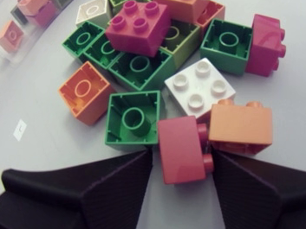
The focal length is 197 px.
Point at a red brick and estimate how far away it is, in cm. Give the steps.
Position in the image: (178, 137)
Endpoints: (180, 118), (189, 180)
Span in the image = √((189 - 180)² + (180 - 118)²) = 63 px
Actual span ≈ 3.2 cm
Distance = focal length × actual span / span in the image = 197 × 3.2 / 63 = 10.0 cm
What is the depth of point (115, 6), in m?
0.154
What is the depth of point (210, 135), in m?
0.095
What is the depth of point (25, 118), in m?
0.143
